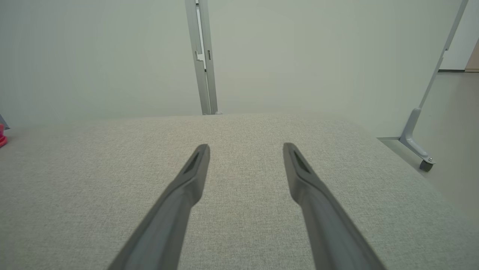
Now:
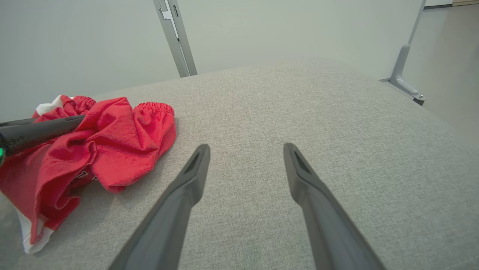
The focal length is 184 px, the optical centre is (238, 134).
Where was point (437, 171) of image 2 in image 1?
[434, 250]
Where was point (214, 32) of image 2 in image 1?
[239, 77]
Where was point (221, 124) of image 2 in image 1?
[240, 172]
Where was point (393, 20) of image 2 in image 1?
[405, 85]
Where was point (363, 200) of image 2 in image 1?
out of view
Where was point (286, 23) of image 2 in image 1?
[304, 77]
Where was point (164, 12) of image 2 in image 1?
[199, 55]
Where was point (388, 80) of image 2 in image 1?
[398, 138]
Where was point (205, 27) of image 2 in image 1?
[232, 72]
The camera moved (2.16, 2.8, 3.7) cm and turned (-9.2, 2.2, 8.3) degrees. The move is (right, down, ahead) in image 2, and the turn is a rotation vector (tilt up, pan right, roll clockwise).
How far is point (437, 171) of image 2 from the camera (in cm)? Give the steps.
Same point in image 1: (434, 250)
Lens distortion: too large to triangulate
Depth ≈ 18.6 cm
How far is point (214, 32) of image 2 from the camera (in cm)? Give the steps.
Same point in image 1: (239, 77)
Lens distortion: small
Corrected for the turn = (239, 77) rotated by (9.2, -2.2, -8.3) degrees = (221, 44)
Disparity in y = 44 - 32 = 12 px
Pixels from centre = 44 - 134 = -90 px
Depth = (focal length * move down - pixels from centre * move ahead) / disparity = (184 * 2.8 - (-90) * 3.7) / 12 = (515.2 - (-333)) / 12 = 848.2 / 12 = 70.7 cm
